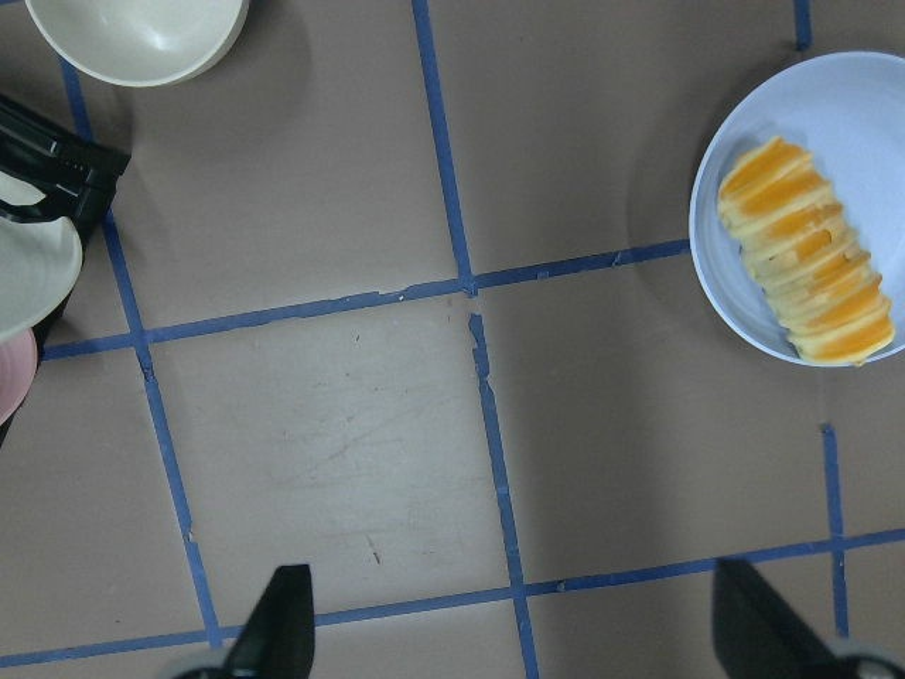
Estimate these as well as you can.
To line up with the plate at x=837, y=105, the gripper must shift right.
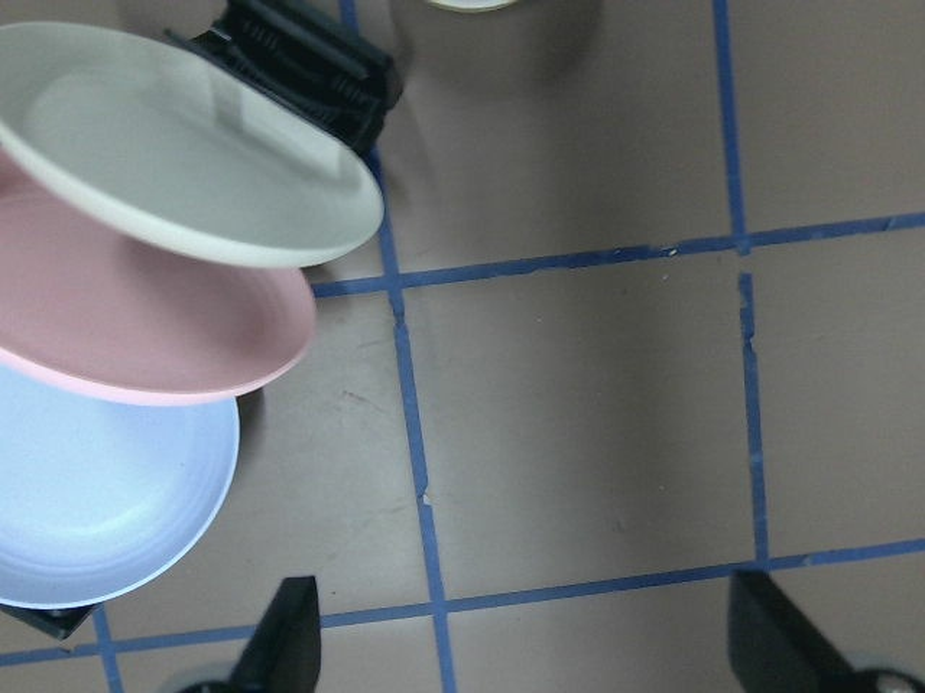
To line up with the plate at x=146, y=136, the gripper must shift left.
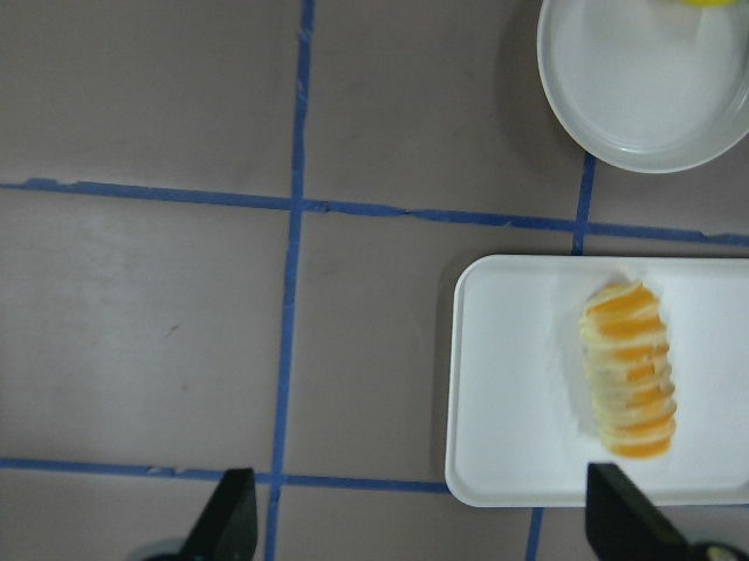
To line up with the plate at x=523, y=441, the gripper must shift right.
